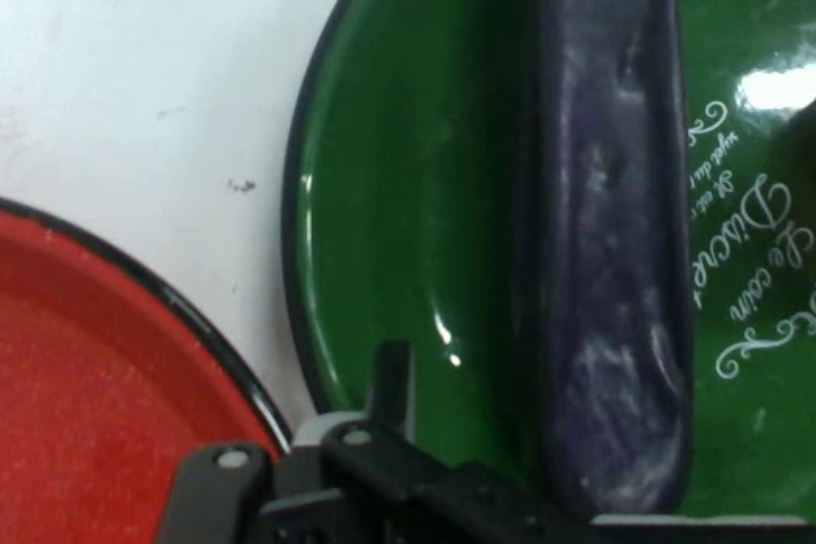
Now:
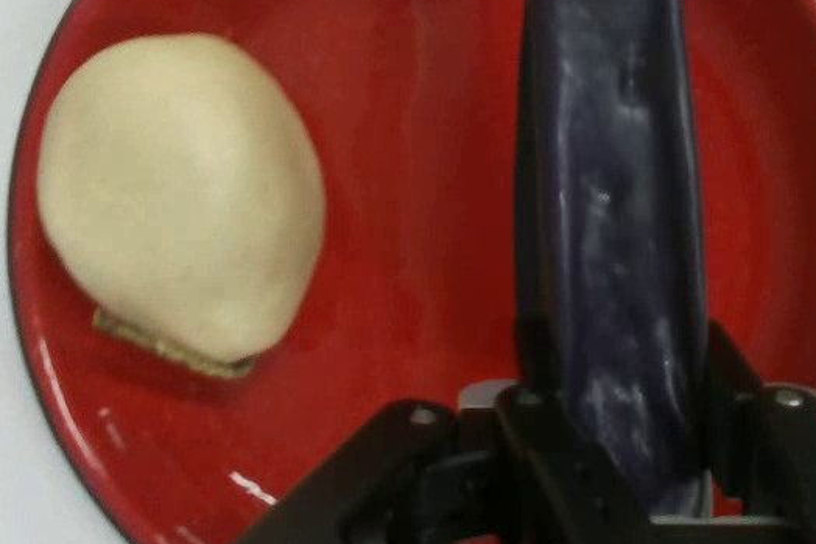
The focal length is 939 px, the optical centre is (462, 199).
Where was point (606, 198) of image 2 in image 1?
moved
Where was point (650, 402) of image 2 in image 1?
moved
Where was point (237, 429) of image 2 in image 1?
out of view
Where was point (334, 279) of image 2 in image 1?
out of view
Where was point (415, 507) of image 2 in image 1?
moved
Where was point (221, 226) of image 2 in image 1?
out of view
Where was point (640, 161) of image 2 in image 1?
moved
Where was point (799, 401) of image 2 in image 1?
on the gripper
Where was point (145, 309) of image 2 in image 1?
out of view
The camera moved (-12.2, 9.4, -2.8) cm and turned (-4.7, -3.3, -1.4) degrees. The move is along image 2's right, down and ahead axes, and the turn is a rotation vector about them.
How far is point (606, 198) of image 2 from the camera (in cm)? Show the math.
Match in image 1: it moved, so can't triangulate
Estimated depth: about 16.5 cm
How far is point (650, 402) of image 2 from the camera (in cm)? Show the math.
Match in image 1: it moved, so can't triangulate
Estimated depth: about 16.2 cm
